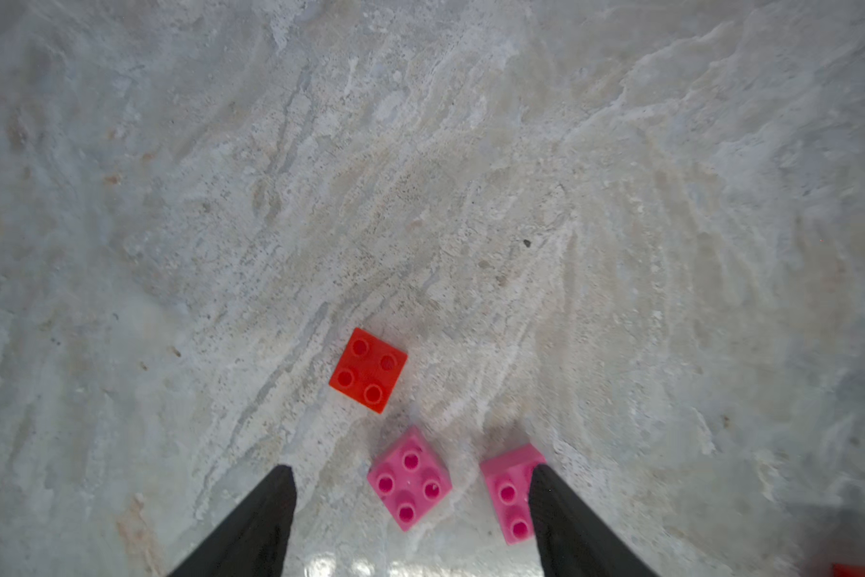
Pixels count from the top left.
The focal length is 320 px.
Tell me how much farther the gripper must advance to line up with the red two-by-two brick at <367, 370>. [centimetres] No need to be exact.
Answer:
~7 centimetres
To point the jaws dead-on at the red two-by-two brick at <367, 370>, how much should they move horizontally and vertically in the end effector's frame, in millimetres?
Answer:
left 24 millimetres / down 20 millimetres
